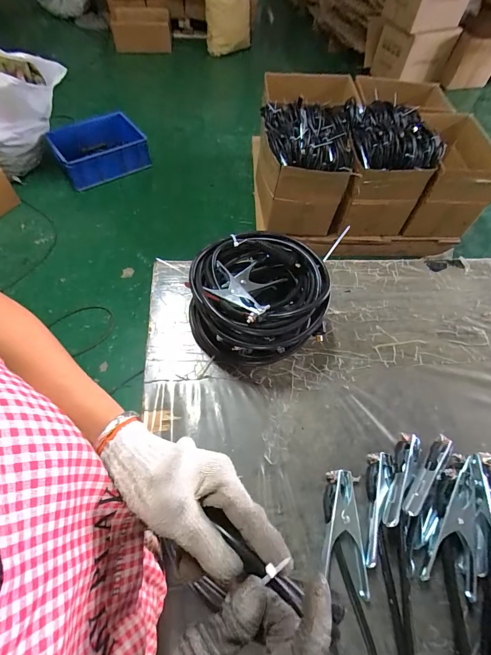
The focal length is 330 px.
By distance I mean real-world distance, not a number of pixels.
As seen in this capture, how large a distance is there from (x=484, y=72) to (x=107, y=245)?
7.816 feet

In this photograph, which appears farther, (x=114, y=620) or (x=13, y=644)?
(x=114, y=620)

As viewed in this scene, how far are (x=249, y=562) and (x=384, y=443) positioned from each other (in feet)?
1.01

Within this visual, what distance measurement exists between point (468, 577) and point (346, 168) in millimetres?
1198

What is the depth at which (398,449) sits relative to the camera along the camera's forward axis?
463 millimetres

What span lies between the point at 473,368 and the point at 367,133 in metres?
0.99

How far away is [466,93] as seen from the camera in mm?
2098

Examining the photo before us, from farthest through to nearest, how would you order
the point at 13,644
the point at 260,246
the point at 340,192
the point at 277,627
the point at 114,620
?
the point at 340,192 → the point at 260,246 → the point at 114,620 → the point at 277,627 → the point at 13,644

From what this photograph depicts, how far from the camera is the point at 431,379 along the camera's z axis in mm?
544

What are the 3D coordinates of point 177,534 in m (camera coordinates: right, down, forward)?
(-0.047, 0.143, 0.231)

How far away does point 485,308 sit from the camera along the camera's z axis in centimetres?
61.6

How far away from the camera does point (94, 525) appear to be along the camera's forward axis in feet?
0.77

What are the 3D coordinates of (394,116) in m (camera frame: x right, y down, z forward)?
(0.558, -0.788, 1.251)

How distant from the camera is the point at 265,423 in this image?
49.4 cm

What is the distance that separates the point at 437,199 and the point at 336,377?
46.60 inches

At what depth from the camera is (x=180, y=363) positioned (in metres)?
0.54

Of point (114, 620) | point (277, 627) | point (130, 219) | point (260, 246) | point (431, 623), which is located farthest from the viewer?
point (130, 219)

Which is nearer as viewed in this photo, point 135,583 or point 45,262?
point 135,583

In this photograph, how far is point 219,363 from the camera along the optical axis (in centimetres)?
53.6

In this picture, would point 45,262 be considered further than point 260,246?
Yes

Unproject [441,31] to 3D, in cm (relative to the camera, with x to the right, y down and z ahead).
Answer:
(104.3, -157.2, 177.8)

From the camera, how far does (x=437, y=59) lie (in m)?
2.01

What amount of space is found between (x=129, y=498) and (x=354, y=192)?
132.7 cm
